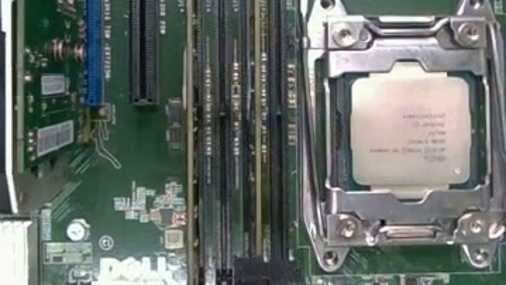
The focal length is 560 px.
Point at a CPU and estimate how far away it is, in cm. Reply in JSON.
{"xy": [413, 134], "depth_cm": 20.0}
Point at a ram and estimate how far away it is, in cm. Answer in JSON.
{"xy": [253, 92], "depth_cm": 20.6}
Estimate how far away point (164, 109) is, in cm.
20.7
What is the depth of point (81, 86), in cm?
18.7
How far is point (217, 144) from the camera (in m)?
0.205
